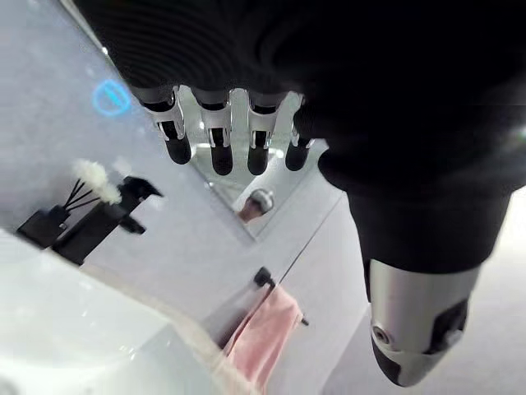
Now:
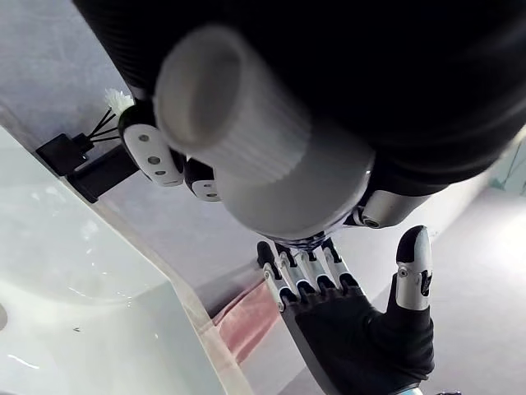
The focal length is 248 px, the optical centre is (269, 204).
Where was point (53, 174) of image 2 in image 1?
[38, 247]
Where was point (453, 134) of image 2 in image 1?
on the gripper
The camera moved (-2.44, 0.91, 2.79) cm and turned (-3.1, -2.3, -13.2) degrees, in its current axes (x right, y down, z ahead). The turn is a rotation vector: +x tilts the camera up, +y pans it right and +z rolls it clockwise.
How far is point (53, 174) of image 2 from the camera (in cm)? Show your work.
Same point in image 1: (38, 247)
Lens distortion: small
With the camera's turn undone = (38, 247) rotated by (3.1, 2.3, 13.2) degrees = (54, 182)
Disparity in y = 182 - 174 = 8 px, too small to triangulate
Estimated depth: about 29.6 cm
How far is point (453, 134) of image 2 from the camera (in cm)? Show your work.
Same point in image 1: it moves with the camera, so can't triangulate
Estimated depth: about 5.4 cm
